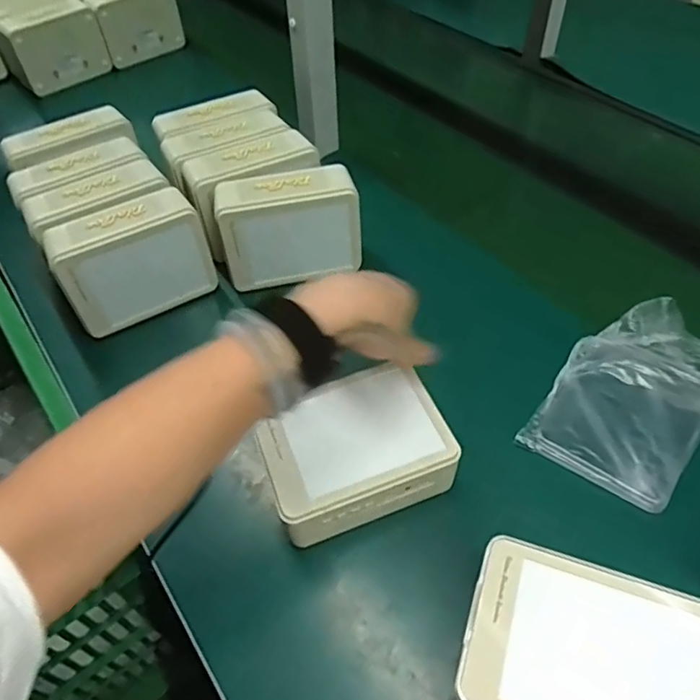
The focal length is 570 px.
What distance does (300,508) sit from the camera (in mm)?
402

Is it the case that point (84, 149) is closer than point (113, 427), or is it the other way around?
point (113, 427)

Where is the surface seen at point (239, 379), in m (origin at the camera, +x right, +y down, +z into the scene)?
(-0.061, 0.016, 0.313)

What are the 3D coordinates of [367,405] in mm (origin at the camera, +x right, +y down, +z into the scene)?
(14, 45, 457)

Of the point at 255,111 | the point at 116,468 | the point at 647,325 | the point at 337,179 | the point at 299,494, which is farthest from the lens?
the point at 255,111

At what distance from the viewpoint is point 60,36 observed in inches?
32.70

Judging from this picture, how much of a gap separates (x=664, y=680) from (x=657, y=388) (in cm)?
24.7

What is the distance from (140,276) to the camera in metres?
0.544

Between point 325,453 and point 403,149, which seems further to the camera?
point 403,149

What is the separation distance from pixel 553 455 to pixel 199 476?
0.294 m

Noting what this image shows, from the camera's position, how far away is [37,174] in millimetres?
582

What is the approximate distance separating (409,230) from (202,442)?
577mm

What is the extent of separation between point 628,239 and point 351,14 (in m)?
0.755

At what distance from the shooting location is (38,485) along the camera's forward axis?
269 millimetres

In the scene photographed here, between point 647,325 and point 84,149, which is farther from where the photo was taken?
point 84,149

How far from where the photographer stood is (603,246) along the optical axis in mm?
840

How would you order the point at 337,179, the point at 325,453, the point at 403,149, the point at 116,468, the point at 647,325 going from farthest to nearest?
the point at 403,149 → the point at 337,179 → the point at 647,325 → the point at 325,453 → the point at 116,468

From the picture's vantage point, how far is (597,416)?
48.9 centimetres

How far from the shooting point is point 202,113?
2.087ft

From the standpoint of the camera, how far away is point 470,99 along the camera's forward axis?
3.976 feet

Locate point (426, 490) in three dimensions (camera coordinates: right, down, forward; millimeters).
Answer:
(59, 109, 445)

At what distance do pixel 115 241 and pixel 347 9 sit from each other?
36.28 inches

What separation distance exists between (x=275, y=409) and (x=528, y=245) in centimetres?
63.6
